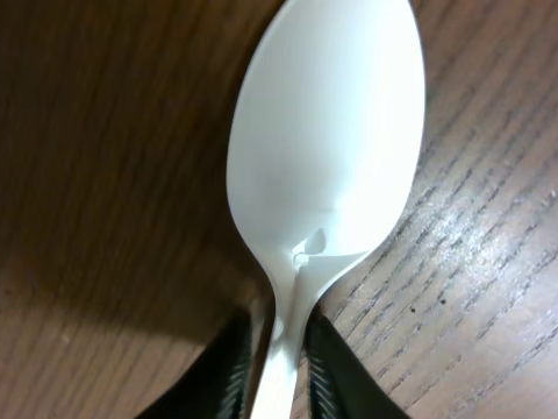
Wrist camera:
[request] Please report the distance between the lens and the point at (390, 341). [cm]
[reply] approx. 9.6 centimetres
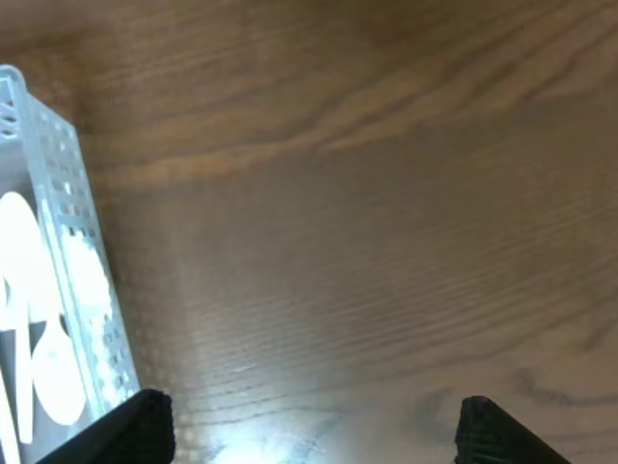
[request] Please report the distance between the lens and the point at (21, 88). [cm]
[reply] approx. 27.7 centimetres
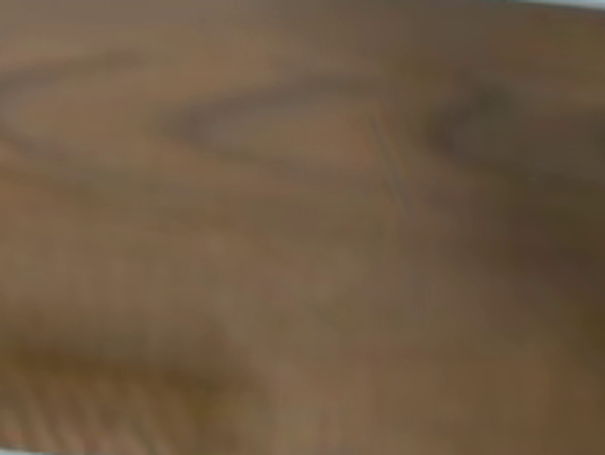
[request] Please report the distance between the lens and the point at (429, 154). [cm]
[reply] approx. 44.3 centimetres
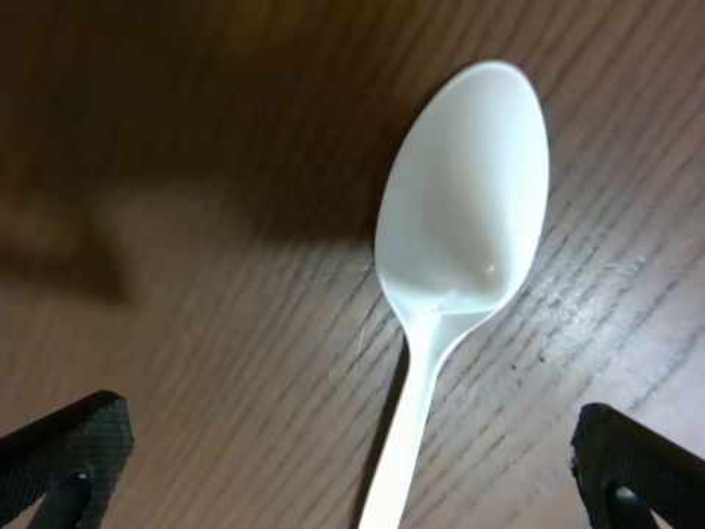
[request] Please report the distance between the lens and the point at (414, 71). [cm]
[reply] approx. 9.6 centimetres
